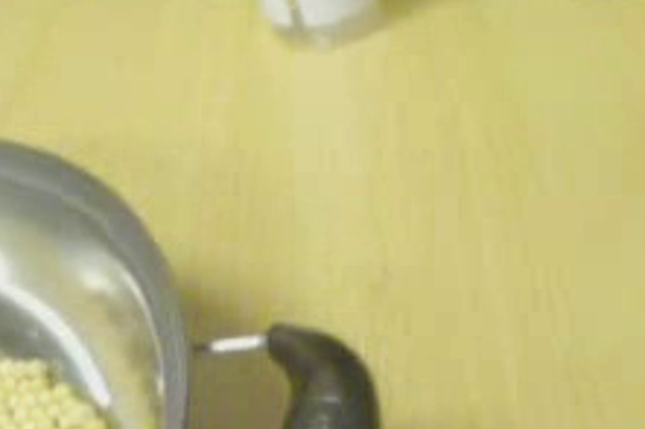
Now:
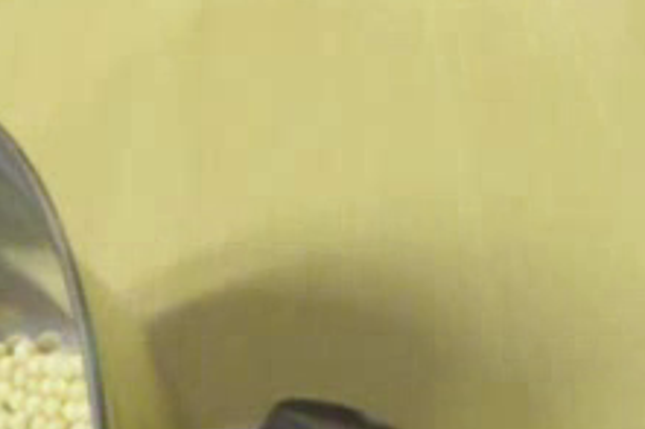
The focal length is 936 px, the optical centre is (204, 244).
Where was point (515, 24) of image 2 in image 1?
[256, 172]
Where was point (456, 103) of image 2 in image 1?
[181, 231]
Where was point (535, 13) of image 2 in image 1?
[277, 165]
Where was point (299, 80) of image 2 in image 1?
hidden
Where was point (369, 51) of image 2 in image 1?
[122, 174]
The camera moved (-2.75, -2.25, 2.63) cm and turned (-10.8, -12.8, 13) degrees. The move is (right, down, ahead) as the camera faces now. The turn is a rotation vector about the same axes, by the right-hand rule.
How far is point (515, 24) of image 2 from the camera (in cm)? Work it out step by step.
In image 1: (256, 172)
Lens distortion: too large to triangulate
Estimated depth ≈ 31.7 cm
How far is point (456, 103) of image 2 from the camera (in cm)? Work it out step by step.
In image 1: (181, 231)
Lens distortion: too large to triangulate
Estimated depth ≈ 31.5 cm
